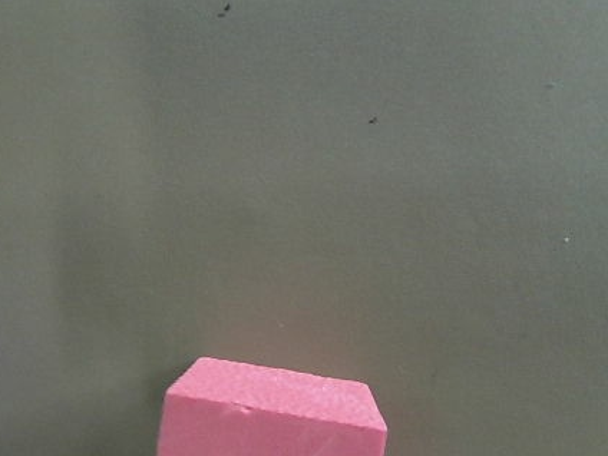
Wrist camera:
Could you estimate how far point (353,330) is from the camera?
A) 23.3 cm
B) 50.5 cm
A)
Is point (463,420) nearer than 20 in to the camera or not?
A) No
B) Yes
B)
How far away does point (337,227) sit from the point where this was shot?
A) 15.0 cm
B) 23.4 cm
B)
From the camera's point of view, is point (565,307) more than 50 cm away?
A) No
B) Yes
A)
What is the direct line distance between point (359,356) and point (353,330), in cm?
0.9 cm
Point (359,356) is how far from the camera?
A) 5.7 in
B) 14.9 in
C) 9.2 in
C)
